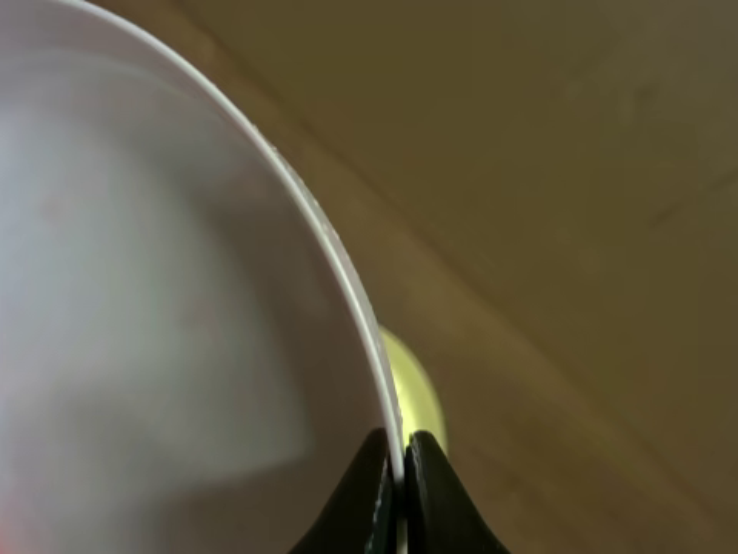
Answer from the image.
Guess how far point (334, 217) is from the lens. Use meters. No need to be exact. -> 0.45 meters from the camera.
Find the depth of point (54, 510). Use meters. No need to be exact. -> That's 0.13 meters.
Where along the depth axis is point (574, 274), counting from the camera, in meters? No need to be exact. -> Depth: 0.49 meters.
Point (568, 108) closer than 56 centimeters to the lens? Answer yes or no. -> yes
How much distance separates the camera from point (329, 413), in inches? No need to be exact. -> Roughly 4 inches.
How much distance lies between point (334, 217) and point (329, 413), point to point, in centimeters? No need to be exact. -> 36 centimeters or so.
